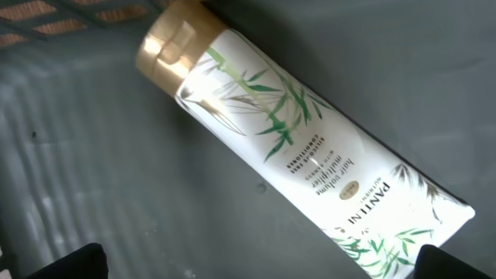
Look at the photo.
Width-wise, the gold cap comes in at 2.5 centimeters.
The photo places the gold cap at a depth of 14.1 centimeters.
